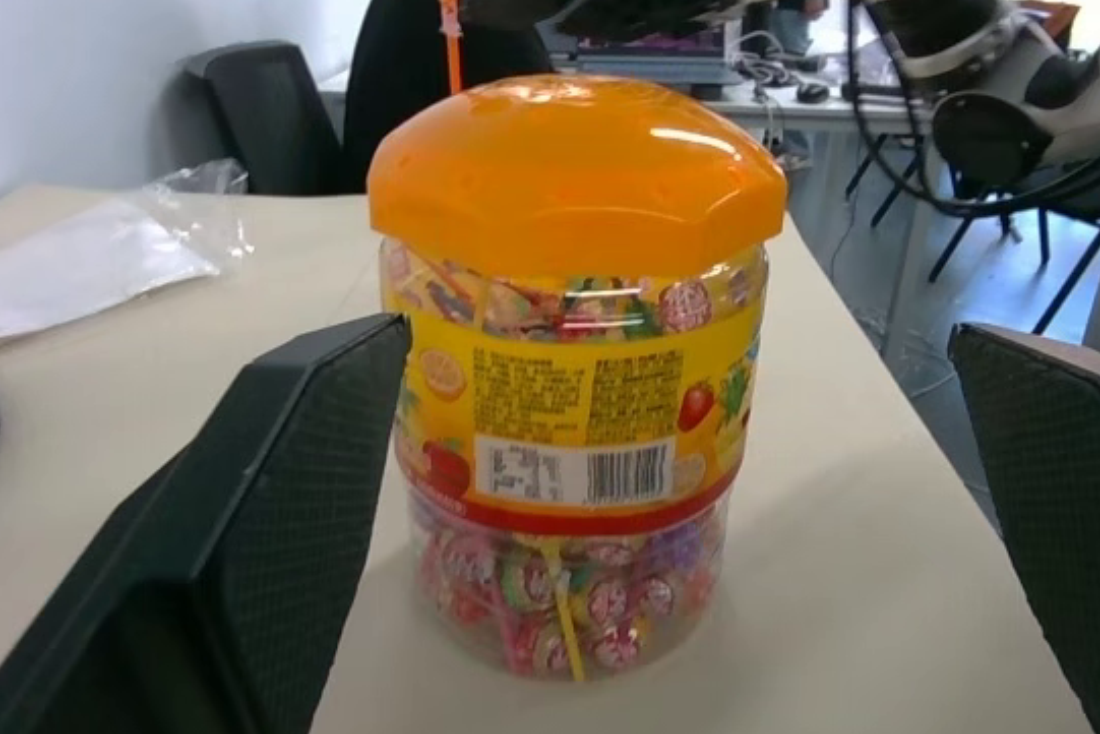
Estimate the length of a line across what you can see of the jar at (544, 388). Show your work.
Actual size ≈ 21.4 cm
Edge pixels: (498, 664), (596, 78)
Size in the image = √((596 − 498)² + (664 − 78)²) = 594 px
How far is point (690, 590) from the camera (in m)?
0.297
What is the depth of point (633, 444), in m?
0.244
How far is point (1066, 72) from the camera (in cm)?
39.4
